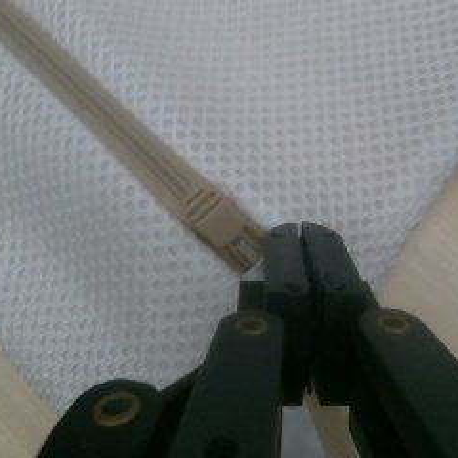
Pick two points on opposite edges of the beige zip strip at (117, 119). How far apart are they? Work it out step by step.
True size ≈ 1.1 cm
Opposite edges: (101, 138), (127, 110)
Apparent size = √((127 - 101)² + (138 - 110)²) = 38 px
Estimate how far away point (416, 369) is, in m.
0.058
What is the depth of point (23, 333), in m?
0.110
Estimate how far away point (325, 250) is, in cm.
8.6
